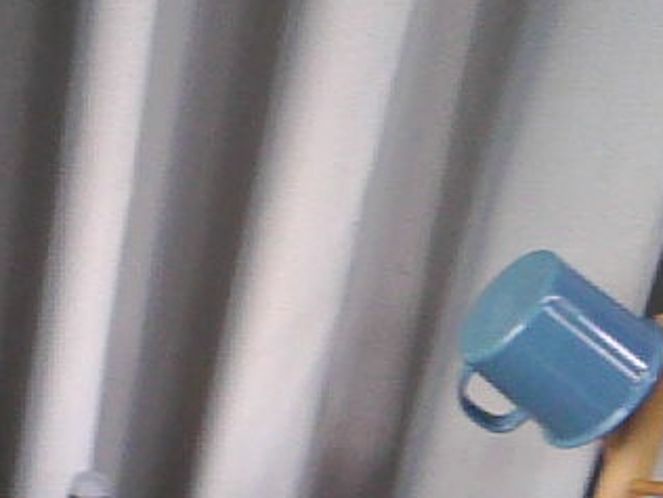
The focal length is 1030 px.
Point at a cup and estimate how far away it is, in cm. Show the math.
Position in the image: (546, 337)
Opposite edges: (472, 309), (629, 414)
Size in the image = sqrt((629 - 472)^2 + (414 - 309)^2) = 189 px
True size ≈ 9.2 cm
Distance from the camera = focal length * true size / size in the image = 1030 * 9.2 / 189 = 50.1 cm
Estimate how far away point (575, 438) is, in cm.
48.5
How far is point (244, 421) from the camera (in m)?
0.58
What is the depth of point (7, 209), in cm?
55.0
